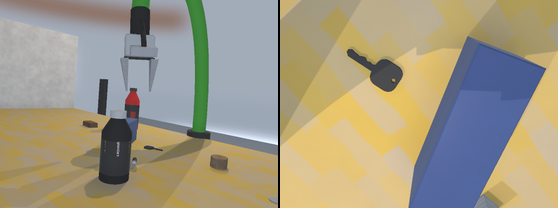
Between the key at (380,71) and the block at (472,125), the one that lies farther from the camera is the key.
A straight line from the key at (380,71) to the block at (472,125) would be 106 mm long.
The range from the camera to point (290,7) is 244 mm.
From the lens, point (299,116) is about 276 mm away.
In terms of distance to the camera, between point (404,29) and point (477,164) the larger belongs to point (404,29).
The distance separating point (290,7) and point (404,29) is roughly 104 mm.
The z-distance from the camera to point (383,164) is 288 mm.
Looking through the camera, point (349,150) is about 285 mm away.
